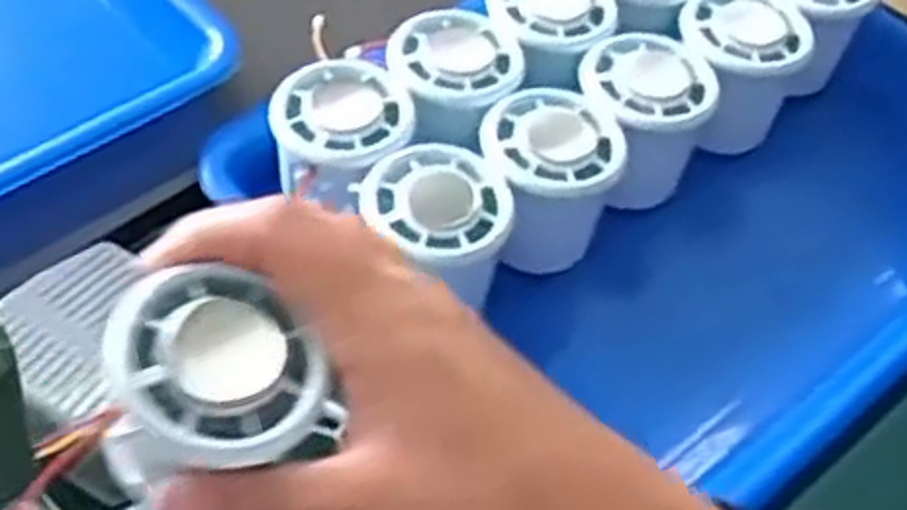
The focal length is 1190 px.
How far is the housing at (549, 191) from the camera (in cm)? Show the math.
Edges: (553, 88), (553, 275)
Real size ≈ 7.6 cm
Apparent size = 275 - 88 = 187 px
Distance = focal length · real size / apparent size = 1190 · 7.6 / 187 = 48.4 cm
